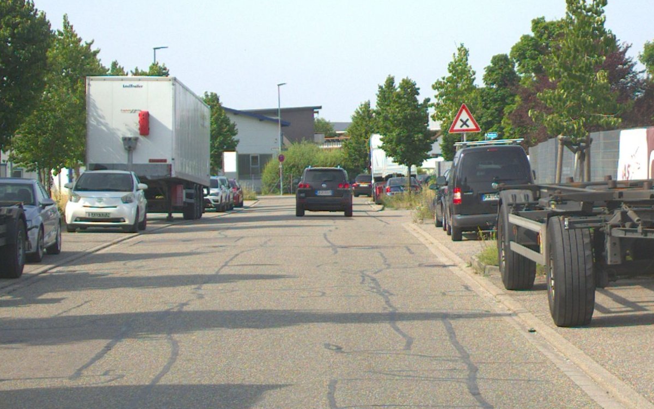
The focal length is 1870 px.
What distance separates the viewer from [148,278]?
26691 mm

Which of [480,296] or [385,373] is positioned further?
[480,296]

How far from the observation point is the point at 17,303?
75.5ft

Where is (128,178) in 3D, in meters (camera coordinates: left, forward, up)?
(4.81, 45.53, 0.63)

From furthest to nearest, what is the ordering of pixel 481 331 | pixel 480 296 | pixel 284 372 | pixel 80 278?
1. pixel 80 278
2. pixel 480 296
3. pixel 481 331
4. pixel 284 372

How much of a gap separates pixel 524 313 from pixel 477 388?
667cm

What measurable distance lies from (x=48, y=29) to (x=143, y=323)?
87.6 feet

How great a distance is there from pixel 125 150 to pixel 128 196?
9.40 m

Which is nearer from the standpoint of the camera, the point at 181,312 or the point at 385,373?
the point at 385,373

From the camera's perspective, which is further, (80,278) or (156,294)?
(80,278)

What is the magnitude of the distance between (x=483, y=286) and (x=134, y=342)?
7553mm

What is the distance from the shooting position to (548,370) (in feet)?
48.0

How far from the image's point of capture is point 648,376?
13.7 meters

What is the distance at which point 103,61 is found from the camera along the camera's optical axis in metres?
60.0

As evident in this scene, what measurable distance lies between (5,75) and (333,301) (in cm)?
2362

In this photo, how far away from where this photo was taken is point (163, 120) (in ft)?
176

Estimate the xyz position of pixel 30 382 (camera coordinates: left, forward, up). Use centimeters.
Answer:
(225, 1427, -134)

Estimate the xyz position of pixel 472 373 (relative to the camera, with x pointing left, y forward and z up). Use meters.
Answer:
(-1.12, 14.32, -1.30)

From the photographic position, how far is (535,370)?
577 inches

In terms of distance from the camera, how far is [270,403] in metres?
12.6

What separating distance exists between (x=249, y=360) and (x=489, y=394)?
295 centimetres

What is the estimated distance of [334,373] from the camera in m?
14.4

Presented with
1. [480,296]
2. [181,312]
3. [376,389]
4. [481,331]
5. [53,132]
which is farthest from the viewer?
[53,132]
